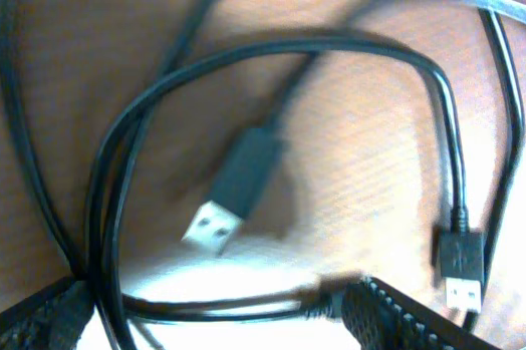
State the distance between the gripper fingertips and the USB plug near (234,195).
A. 6.5 cm
B. 1.4 cm
C. 3.1 cm
C.
